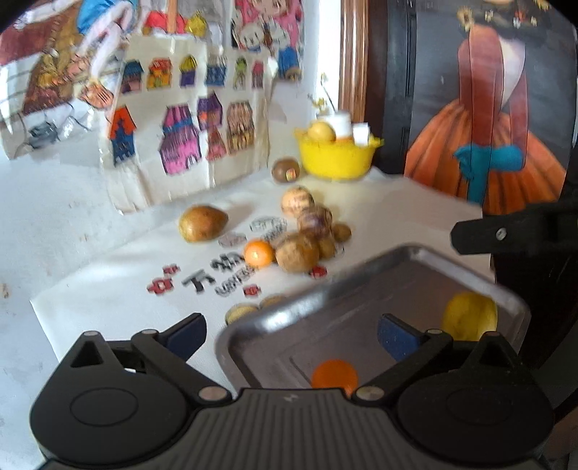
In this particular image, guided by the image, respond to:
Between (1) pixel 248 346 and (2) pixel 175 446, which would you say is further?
(1) pixel 248 346

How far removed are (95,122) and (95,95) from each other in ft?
0.122

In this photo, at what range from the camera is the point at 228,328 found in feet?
0.717

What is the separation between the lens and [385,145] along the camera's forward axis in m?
0.843

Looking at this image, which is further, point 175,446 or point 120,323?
point 120,323

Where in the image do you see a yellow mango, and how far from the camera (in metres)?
(470, 316), 0.179 metres

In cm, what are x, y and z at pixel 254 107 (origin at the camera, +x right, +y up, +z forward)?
(-7.5, 29.1, 48.5)

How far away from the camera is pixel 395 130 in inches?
31.32

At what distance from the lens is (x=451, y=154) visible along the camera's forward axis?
2.388 ft

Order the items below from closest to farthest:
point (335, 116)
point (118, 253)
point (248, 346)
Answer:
point (248, 346) → point (118, 253) → point (335, 116)

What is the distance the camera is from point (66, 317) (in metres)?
0.215

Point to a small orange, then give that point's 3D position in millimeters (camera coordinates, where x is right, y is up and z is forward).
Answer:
(334, 374), at (30, -85, 170)

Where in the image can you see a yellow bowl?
(338, 159)

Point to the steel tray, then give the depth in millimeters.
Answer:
(325, 289), 272 millimeters

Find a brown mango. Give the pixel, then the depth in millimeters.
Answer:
(202, 223), 334 millimeters

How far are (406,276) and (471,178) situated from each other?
2.204 feet

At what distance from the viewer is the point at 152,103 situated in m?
0.305

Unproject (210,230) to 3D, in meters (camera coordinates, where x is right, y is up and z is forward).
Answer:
(-0.107, 0.028, 0.344)

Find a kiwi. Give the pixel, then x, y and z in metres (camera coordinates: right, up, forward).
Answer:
[286,170], at (-0.010, 0.172, 0.557)

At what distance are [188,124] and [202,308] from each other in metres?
0.296

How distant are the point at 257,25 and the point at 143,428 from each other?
612mm

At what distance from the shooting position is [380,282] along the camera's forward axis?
0.298 metres

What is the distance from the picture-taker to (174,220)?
41.2cm
